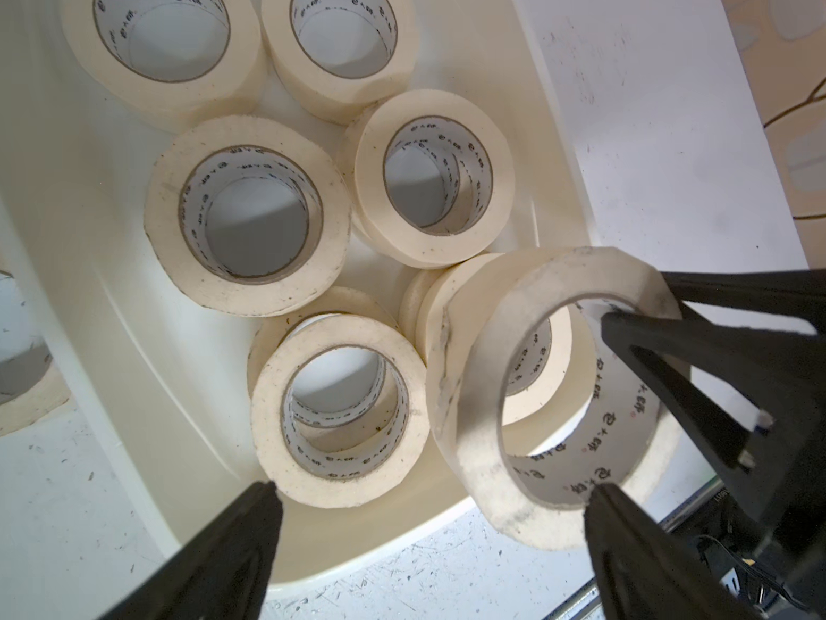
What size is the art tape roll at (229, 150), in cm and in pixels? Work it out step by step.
Actual size ≈ 11.4 cm
Edge pixels: (232, 313), (264, 119)
Size in pixels = √((264 - 232)² + (313 - 119)²) = 197 px
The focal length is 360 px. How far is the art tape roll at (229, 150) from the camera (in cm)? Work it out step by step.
Depth = focal length · actual size / size in pixels = 360 · 11.4 / 197 = 20.8 cm
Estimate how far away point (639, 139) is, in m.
0.384
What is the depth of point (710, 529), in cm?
38.9
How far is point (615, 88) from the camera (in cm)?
37.6
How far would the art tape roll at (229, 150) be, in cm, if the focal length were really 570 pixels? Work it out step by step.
Depth = focal length · actual size / size in pixels = 570 · 11.4 / 197 = 33.0 cm
